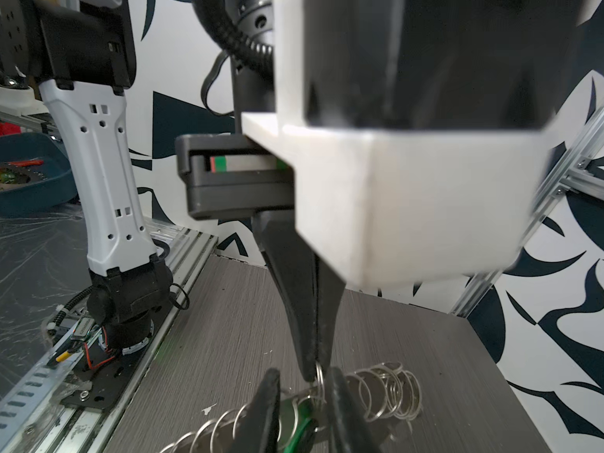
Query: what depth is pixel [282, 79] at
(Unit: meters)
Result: 0.054
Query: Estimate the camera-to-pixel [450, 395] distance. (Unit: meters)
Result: 0.496
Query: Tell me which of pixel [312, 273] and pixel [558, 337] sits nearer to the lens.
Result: pixel [312, 273]
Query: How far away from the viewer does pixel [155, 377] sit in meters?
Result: 0.381
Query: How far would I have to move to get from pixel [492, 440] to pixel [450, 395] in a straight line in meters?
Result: 0.082
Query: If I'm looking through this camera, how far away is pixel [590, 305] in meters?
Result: 0.492
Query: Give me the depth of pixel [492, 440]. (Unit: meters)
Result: 0.446
